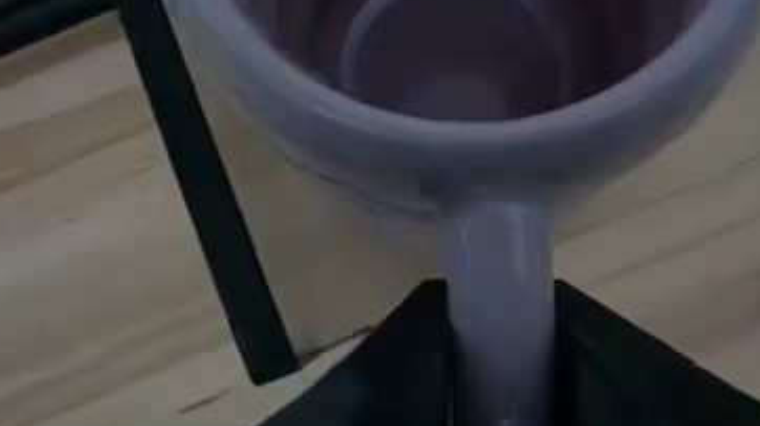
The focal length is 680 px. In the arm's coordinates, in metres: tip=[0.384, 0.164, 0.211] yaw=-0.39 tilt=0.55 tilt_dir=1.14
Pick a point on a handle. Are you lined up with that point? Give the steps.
Handle: at (500, 233)
Spot straight below the gripper: (504, 318)
Offset right in the picture ≈ -0.002 m
Offset up in the picture ≈ 0.011 m
Picture right, in the arm's axes = (cos(yaw), sin(yaw)) = (cos(-0.39), sin(-0.39)) = (0.925, -0.380)
Picture up, in the arm's axes = (-sin(yaw), cos(yaw)) = (0.380, 0.925)
Move = offset right × picture right + offset up × picture up = -0.002 × (0.925, -0.380) + 0.011 × (0.380, 0.925) = (0.002, 0.011) m
Target = tip + move = (0.384, 0.164) + (0.002, 0.011) = (0.386, 0.175) m
Length of the move = √(0.002² + 0.011²) = 0.011 m
Lined up (within 0.02 m)? 0.011 < 0.02, so yes
